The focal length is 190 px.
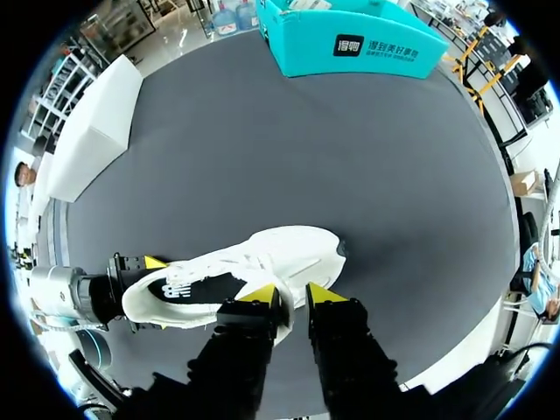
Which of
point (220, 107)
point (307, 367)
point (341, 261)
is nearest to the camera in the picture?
point (341, 261)

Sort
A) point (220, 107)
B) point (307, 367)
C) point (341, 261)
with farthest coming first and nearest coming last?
point (220, 107), point (307, 367), point (341, 261)

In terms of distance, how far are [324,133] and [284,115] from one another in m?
0.073

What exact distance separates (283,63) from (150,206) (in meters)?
0.359

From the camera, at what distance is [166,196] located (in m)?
0.261

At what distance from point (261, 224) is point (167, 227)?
16.5 cm

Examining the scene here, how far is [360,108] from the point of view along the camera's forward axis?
0.923 ft

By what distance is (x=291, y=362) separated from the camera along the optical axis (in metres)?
0.229

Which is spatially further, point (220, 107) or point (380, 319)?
point (220, 107)

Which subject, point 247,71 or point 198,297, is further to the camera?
point 247,71

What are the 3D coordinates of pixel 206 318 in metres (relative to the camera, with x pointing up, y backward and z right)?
(-0.137, -0.196, -0.114)

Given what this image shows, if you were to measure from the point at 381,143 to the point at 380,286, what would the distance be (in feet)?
0.774

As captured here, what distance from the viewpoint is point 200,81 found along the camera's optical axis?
0.958 feet

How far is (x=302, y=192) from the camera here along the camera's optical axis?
10.30 inches

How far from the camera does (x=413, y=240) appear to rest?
0.831ft

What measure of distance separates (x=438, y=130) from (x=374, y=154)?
210 mm

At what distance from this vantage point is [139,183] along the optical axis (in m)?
0.265

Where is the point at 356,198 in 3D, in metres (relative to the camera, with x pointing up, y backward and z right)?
(0.026, -0.261, 0.094)

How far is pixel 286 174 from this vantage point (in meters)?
0.265

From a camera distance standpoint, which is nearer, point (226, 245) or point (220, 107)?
point (226, 245)

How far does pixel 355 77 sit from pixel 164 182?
0.429m

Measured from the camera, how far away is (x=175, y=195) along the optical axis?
0.857 feet

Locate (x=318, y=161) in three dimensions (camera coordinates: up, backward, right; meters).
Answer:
(0.082, -0.268, 0.039)
